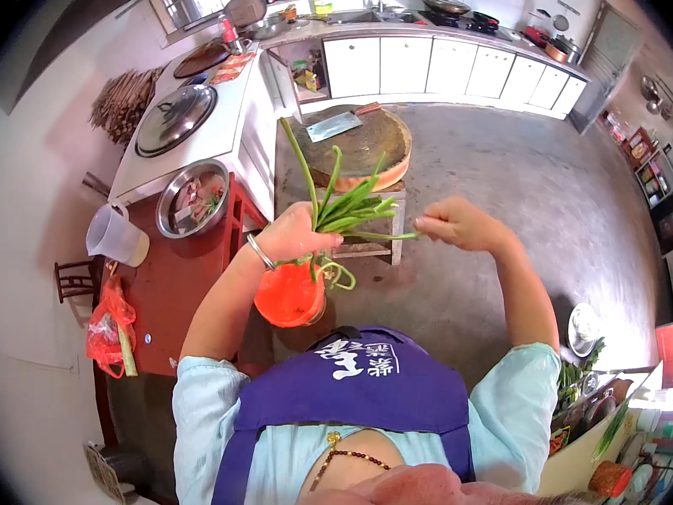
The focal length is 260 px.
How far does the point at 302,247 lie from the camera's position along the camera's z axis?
33.2cm

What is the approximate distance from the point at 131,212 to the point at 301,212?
1.233 meters

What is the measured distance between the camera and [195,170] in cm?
90.3

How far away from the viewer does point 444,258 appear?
4.850 ft

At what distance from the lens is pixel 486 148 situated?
1742 mm

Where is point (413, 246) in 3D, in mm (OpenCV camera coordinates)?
(430, -38, 1413)

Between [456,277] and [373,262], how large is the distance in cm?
53.9

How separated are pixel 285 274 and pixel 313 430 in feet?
3.259

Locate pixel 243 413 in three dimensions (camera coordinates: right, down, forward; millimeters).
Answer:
(-101, 171, 226)

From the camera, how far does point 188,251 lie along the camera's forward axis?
2.863 ft

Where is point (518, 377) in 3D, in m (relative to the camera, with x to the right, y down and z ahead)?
(0.226, 0.151, 0.234)

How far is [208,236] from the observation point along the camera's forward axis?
89.3 cm

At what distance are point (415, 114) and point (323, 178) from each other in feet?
5.138

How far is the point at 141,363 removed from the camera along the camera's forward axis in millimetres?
795

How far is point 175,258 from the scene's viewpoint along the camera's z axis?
2.851ft

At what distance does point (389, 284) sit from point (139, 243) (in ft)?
4.124

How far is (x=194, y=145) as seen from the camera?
0.901m
